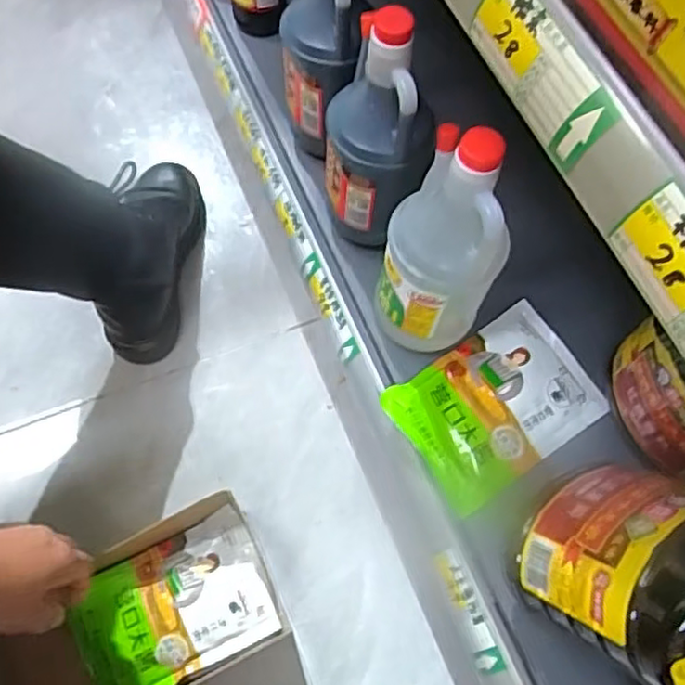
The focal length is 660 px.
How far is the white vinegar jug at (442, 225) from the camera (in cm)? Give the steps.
Endpoints: (499, 133), (394, 342)
Physical size: about 17.5 cm
Size in pixels = sqrt((499 - 394)^2 + (342 - 133)^2) = 234 px
Depth = focal length * physical size / size in pixels = 660 * 17.5 / 234 = 49.4 cm
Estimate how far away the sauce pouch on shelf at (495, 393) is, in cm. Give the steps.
Endpoints: (421, 457), (570, 351)
Physical size: about 15.4 cm
Size in pixels = sqrt((570 - 421)^2 + (457 - 351)^2) = 183 px
Depth = focal length * physical size / size in pixels = 660 * 15.4 / 183 = 55.5 cm
